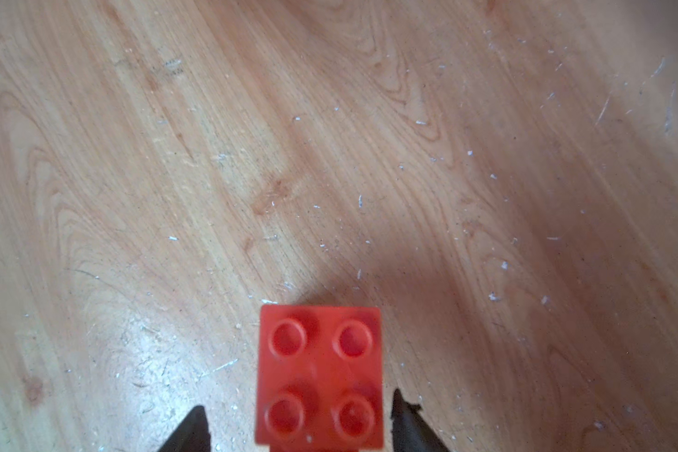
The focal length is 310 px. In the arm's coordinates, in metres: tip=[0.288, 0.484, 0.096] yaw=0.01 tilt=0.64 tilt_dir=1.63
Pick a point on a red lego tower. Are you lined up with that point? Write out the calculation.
Red lego tower: at (320, 379)
Going straight down, the gripper lands at: (302, 421)
Error right in the image ≈ 0.005 m
Error up in the image ≈ 0.014 m
Image right, in the arm's axes = (cos(yaw), sin(yaw)) = (cos(0.01), sin(0.01)) = (1.000, 0.010)
Image up, in the arm's axes = (-sin(yaw), cos(yaw)) = (-0.010, 1.000)
Move = error right × image right + error up × image up = 0.005 × (1.000, 0.010) + 0.014 × (-0.010, 1.000) = (0.005, 0.014) m
Target = tip + move = (0.288, 0.484) + (0.005, 0.014) = (0.293, 0.498) m
Distance to move = √(0.005² + 0.014²) = 0.015 m
Lined up (within 0.02 m)? 0.015 < 0.02, so yes
